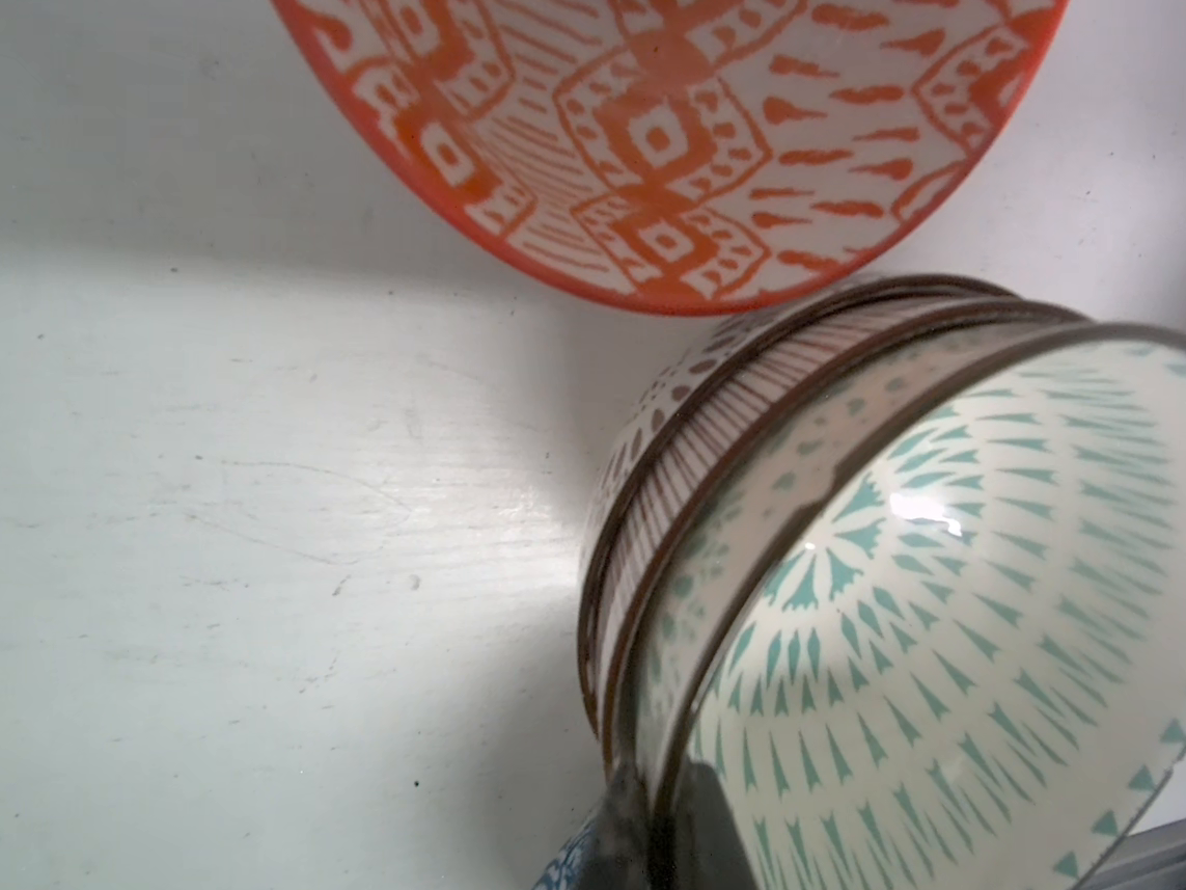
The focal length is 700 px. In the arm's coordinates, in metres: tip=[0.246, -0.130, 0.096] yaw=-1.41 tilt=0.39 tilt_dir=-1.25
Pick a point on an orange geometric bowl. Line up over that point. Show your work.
Orange geometric bowl: pixel (677, 22)
Spot straight below the gripper: (535, 485)
Offset right in the image ≈ 0.031 m
Offset up in the image ≈ 0.093 m
Image right, in the arm's axes = (cos(yaw), sin(yaw)) = (cos(-1.41), sin(-1.41)) = (0.160, -0.987)
Image up, in the arm's axes = (-sin(yaw), cos(yaw)) = (0.987, 0.160)
Move = offset right · image right + offset up · image up = 0.031 · (0.160, -0.987) + 0.093 · (0.987, 0.160) = (0.097, -0.016) m
Goal = tip + move = (0.246, -0.130) + (0.097, -0.016) = (0.343, -0.146) m
Distance to move = √(0.097² + (-0.016)²) = 0.098 m
Lined up to begin with (within 0.02 m)? 0.098 ≥ 0.02, so no
